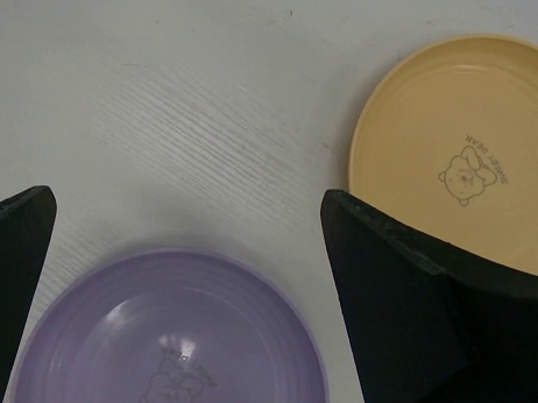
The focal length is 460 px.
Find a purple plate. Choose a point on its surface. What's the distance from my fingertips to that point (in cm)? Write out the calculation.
Where the fingertips would meet: pixel (188, 196), depth ≈ 14.9 cm
Purple plate: pixel (167, 332), depth ≈ 30.2 cm
Forward = object depth - fingertip depth = 30.2 - 14.9 = 15.3 cm
Right of the fingertips ≈ -2.0 cm
Down from the fingertips ≈ 10.8 cm
Straight-line distance = √(forward² + right² + down²) = √(15.3² + (-2.0)² + 10.8²) = 18.8 cm
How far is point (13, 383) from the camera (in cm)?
28.2
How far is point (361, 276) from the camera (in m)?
0.114
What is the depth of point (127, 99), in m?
0.320
